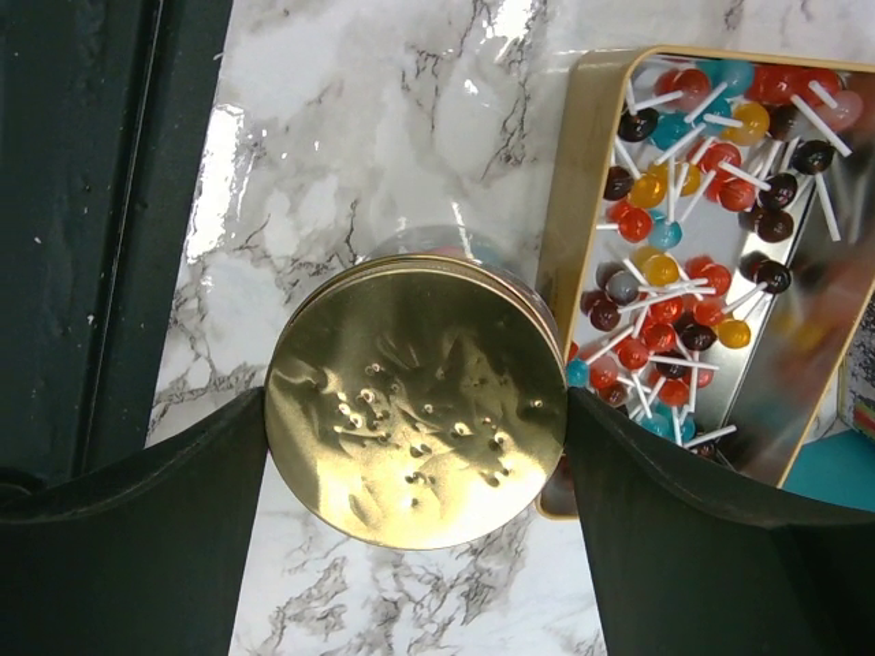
The true width of the flat round gold lid is 7.7 cm.
